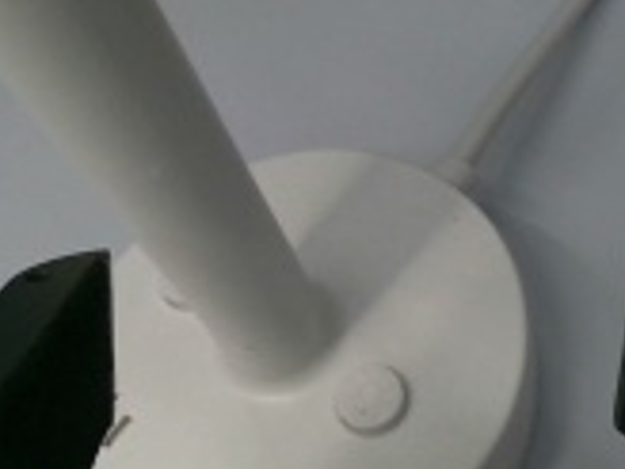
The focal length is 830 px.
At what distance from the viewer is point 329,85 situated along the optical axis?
25.0 cm

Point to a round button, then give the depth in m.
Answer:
(375,402), 0.157 m

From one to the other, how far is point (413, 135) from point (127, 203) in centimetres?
12.6

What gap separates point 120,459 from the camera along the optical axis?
16.7 centimetres

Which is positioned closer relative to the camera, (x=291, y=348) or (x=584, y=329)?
(x=291, y=348)

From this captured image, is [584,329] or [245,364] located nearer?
[245,364]

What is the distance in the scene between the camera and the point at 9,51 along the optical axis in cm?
9.5

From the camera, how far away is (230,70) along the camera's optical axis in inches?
10.47

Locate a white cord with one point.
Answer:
(573, 13)

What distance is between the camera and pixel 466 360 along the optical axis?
15.9 centimetres

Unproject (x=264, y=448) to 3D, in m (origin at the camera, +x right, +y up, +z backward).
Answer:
(-0.009, -0.041, -0.160)

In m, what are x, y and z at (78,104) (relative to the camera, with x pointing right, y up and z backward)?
(-0.029, 0.016, -0.103)

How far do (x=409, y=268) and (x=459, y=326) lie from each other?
0.017 metres

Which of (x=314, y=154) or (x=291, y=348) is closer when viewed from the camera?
(x=291, y=348)

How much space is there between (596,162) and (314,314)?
9.3 centimetres

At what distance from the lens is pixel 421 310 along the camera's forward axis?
0.549 feet

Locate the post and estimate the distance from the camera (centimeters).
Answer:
[108,108], 10.4 centimeters

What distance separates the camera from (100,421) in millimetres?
95

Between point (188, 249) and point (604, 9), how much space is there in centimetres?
16.0

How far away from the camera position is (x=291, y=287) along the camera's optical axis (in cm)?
15.1
